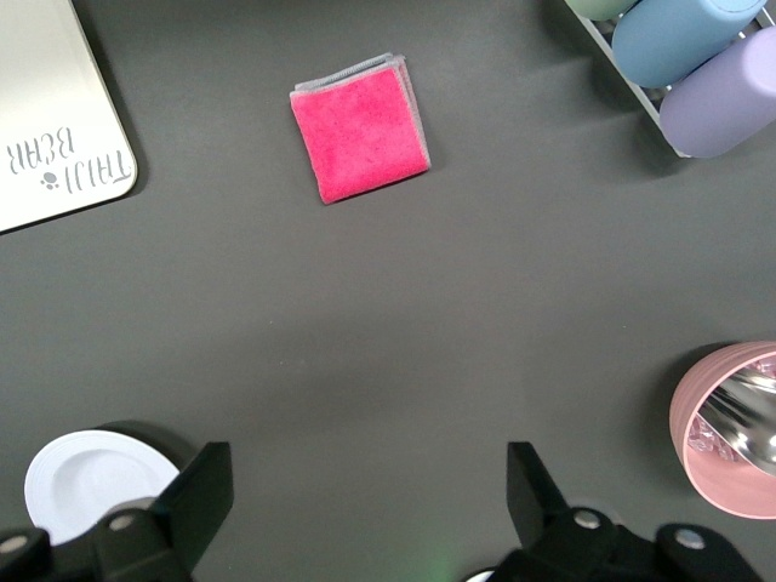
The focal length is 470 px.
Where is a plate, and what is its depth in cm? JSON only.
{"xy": [85, 473], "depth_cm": 61.3}
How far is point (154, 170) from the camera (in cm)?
51.5
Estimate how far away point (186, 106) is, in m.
0.495
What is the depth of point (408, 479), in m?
0.604
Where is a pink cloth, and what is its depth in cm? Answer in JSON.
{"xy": [357, 114], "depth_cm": 47.2}
